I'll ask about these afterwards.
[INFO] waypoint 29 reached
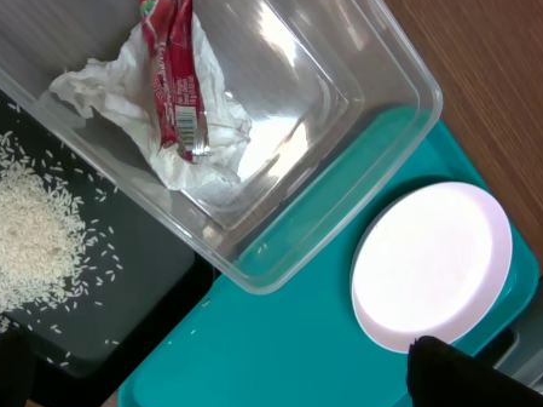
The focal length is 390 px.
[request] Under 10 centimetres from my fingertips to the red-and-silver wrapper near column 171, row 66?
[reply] no
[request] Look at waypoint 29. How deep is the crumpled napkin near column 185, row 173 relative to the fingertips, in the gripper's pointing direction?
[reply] approx. 21 centimetres
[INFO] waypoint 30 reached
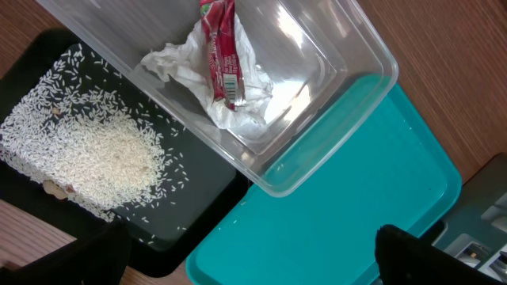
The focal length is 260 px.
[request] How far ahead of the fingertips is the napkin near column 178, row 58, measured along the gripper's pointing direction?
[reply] approx. 20 centimetres
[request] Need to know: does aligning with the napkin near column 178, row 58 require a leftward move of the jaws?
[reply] yes
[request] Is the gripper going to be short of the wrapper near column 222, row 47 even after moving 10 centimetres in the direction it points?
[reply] yes
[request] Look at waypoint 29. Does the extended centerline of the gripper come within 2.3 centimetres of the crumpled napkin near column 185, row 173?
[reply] no
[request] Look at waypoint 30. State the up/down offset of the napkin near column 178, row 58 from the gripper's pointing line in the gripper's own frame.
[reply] up by 3 centimetres
